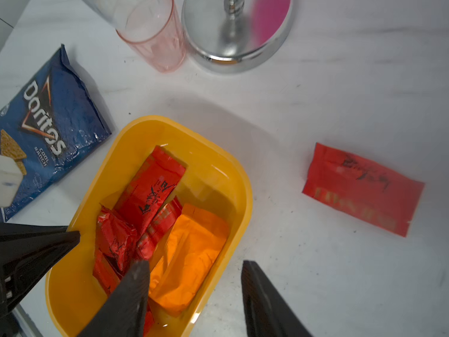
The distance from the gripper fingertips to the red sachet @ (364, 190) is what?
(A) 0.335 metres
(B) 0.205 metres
(B) 0.205 metres
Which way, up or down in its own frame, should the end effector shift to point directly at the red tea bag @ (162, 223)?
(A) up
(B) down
(B) down
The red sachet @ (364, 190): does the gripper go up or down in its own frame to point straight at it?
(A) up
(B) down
(B) down
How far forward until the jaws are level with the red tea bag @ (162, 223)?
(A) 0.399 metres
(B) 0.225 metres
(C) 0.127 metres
(C) 0.127 metres
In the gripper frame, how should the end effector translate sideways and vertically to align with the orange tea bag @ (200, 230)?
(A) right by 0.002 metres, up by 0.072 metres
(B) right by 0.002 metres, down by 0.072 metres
(B) right by 0.002 metres, down by 0.072 metres
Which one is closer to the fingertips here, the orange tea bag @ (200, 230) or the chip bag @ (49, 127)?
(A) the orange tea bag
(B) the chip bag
(A) the orange tea bag
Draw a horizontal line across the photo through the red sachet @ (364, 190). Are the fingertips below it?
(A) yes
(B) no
(A) yes
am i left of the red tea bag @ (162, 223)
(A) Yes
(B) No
(B) No
